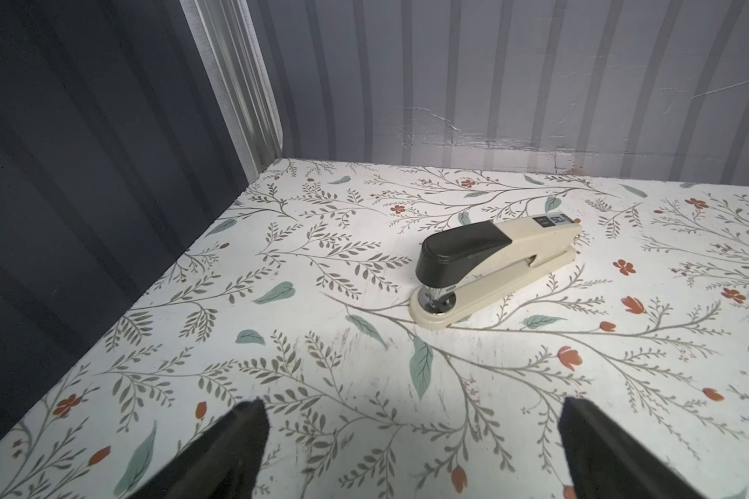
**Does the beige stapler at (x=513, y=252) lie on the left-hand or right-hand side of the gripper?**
Pretty sure it's right.

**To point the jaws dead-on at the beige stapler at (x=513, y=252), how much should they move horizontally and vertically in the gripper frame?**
It's 3.0 in to the right and 0.9 in down in the gripper's frame.

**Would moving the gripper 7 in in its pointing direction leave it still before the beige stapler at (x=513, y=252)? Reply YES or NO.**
NO.

